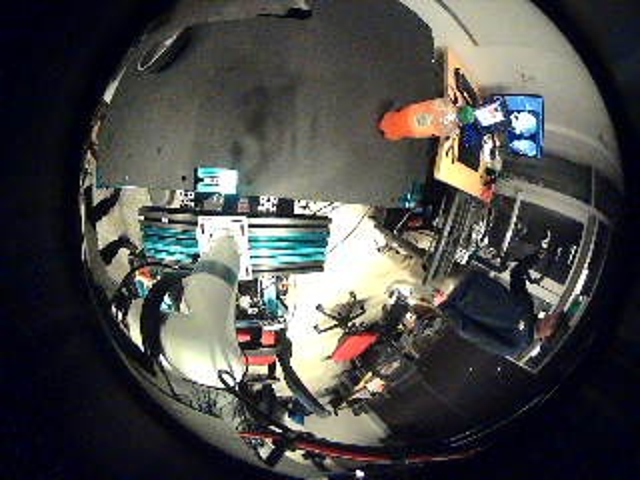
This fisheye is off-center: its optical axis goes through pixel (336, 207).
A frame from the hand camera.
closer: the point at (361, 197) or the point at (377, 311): The point at (361, 197).
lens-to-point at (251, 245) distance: 38 cm.
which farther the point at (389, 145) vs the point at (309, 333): The point at (309, 333).
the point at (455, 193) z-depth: 54 cm.
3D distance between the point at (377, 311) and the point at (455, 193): 224 cm.
